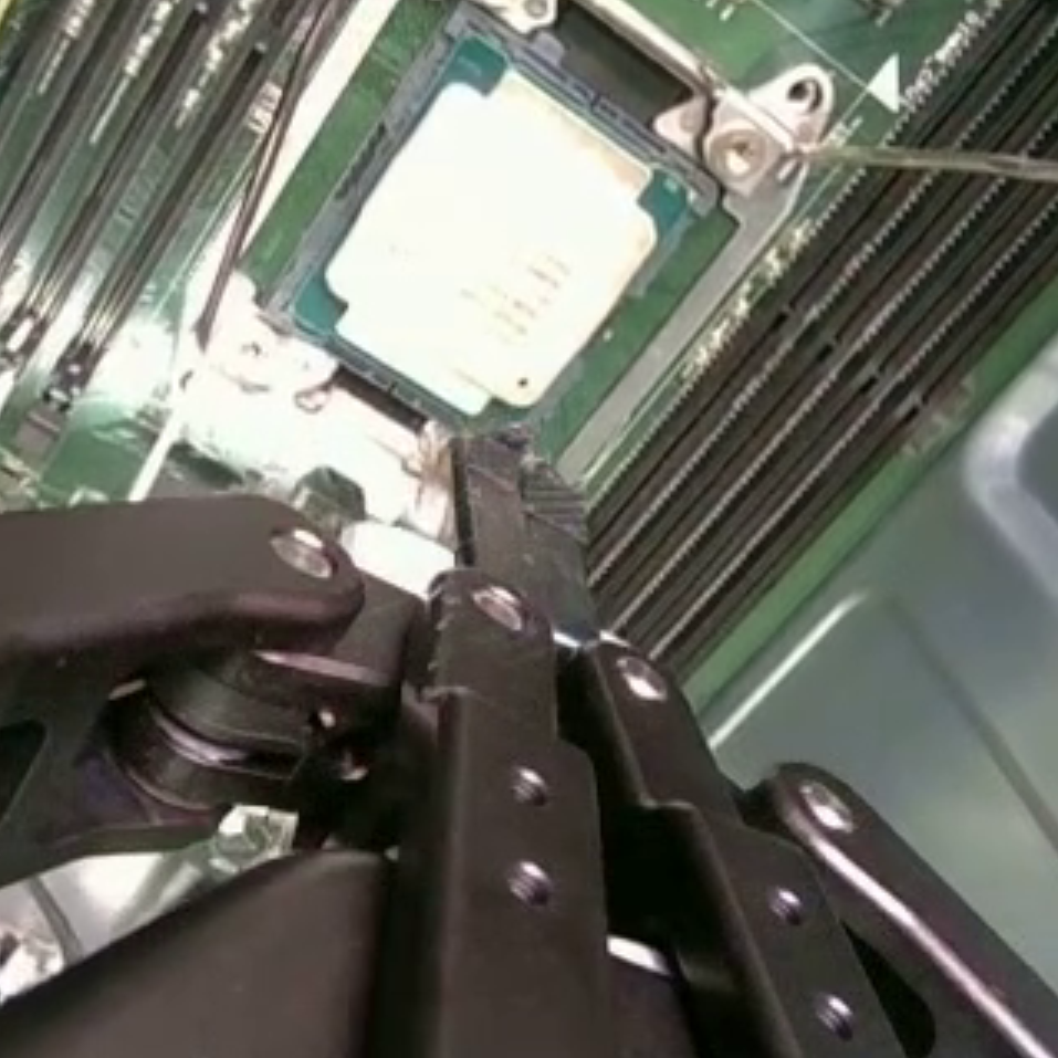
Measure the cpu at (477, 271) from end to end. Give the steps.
True span ≈ 4.9 cm
Endpoints: (406, 376), (582, 119)
Apparent span = sqrt((582 - 406)^2 + (376 - 119)^2) = 311 px
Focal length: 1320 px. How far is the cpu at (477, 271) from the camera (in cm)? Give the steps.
Distance = focal length * true span / apparent span = 1320 * 4.9 / 311 = 20.8 cm
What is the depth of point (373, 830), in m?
0.11
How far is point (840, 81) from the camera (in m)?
0.20
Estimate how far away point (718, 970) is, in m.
0.09
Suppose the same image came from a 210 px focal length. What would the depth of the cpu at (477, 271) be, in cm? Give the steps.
Distance = focal length * true span / apparent span = 210 * 4.9 / 311 = 3.3 cm
